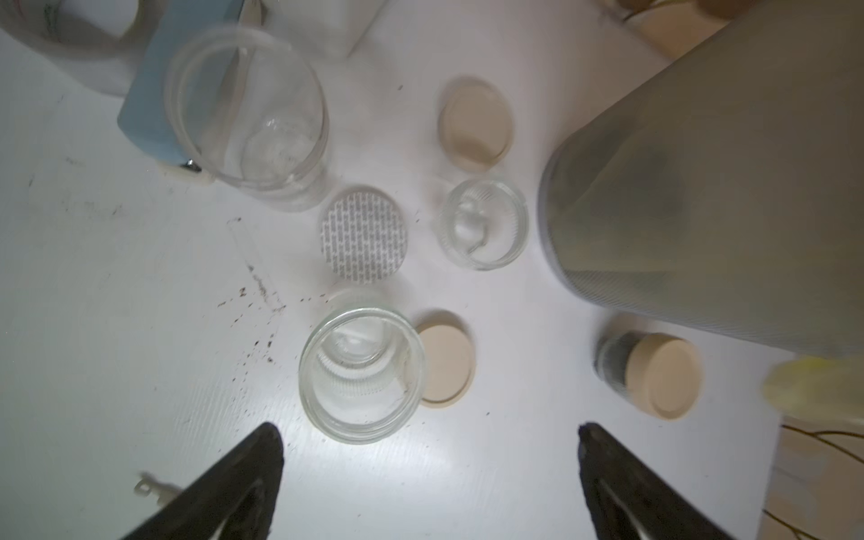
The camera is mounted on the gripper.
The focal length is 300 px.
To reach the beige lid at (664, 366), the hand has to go right.
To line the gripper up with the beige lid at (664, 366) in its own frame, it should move 237 millimeters to the right and 132 millimeters down.
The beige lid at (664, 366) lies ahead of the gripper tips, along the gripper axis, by 168 millimeters.
